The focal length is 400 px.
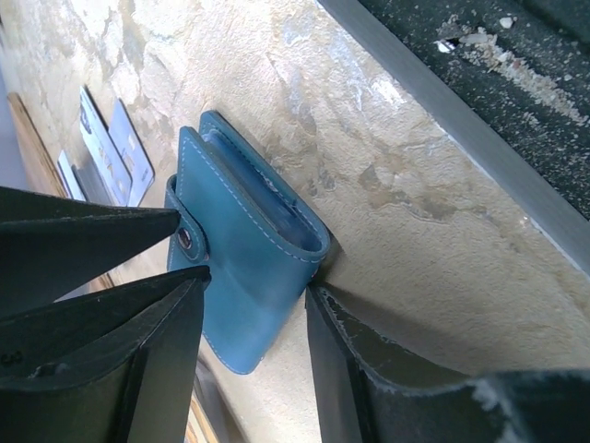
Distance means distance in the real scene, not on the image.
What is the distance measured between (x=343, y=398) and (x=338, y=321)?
30 millimetres

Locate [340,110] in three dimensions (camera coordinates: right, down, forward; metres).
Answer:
(0.013, -0.032, 0.114)

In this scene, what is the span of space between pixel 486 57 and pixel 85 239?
0.470 ft

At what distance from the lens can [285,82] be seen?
0.13 meters

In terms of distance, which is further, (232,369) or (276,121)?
(232,369)

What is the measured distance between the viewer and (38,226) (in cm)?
13.3

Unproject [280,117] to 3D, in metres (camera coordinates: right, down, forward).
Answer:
(-0.005, -0.035, 0.134)

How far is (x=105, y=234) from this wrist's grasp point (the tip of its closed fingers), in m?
0.06

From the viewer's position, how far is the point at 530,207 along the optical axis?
8.7 cm

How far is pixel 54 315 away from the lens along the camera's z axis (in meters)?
0.12

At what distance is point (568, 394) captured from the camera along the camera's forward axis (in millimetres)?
33

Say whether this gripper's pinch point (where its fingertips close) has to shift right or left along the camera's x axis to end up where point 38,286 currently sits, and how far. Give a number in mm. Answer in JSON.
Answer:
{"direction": "left", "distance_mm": 86}

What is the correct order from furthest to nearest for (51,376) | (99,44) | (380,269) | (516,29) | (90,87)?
(90,87), (99,44), (380,269), (516,29), (51,376)

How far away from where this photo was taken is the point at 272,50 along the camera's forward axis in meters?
0.13

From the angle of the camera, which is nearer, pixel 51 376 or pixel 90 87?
pixel 51 376

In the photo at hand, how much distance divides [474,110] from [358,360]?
7.0 centimetres

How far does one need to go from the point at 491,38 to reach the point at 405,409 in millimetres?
88

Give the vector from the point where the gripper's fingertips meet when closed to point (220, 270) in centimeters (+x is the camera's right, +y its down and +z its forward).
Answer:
(-1.6, -0.5, 1.7)

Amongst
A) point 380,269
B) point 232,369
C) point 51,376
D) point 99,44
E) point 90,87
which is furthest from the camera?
point 90,87

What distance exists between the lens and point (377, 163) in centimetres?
11.1

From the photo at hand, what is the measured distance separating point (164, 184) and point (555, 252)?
194mm

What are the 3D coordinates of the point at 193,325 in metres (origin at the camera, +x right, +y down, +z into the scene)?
(-0.032, 0.032, 0.122)

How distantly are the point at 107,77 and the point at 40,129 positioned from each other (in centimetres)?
28.6

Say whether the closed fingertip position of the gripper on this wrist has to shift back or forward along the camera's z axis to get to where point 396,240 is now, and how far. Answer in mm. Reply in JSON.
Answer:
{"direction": "back", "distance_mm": 32}

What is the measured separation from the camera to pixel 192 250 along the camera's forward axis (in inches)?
6.75

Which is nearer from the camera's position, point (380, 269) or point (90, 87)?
point (380, 269)

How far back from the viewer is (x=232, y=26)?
0.14 m
